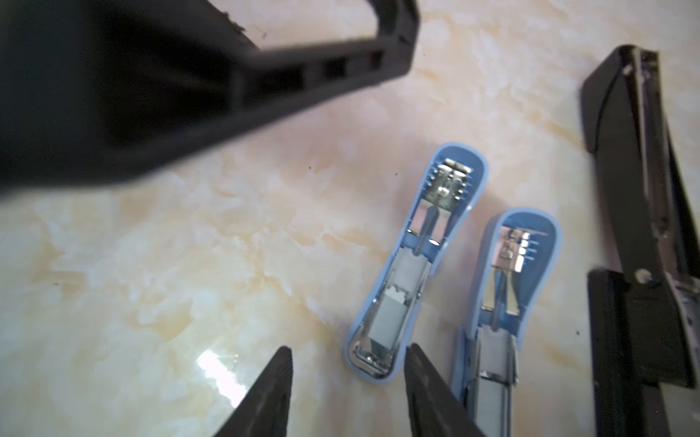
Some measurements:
Image up/down needed from the tool axis for the blue stapler located at <455, 175>	up
